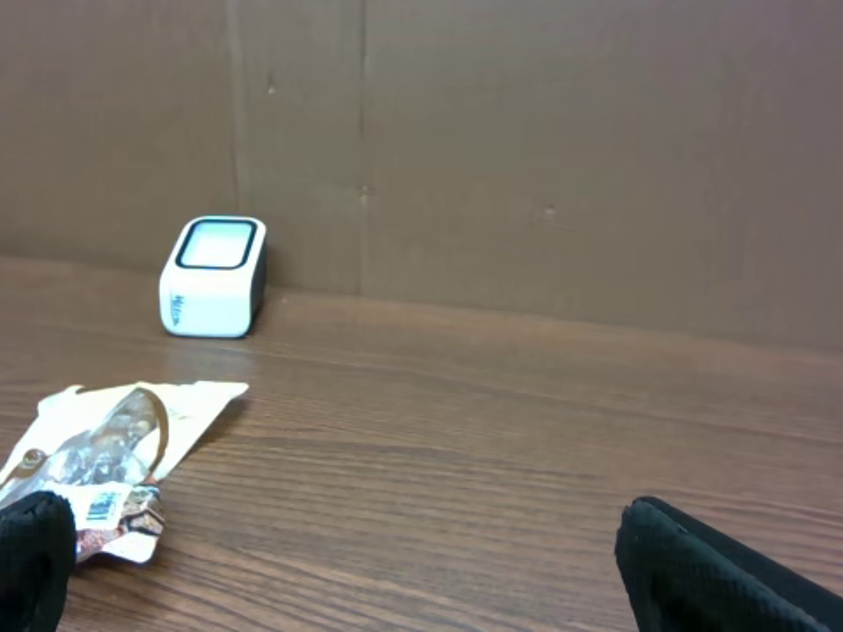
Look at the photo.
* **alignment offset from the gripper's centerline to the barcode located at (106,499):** Left: 13.3 centimetres; down: 14.8 centimetres.
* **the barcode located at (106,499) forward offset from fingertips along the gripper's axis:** 16.5 centimetres.
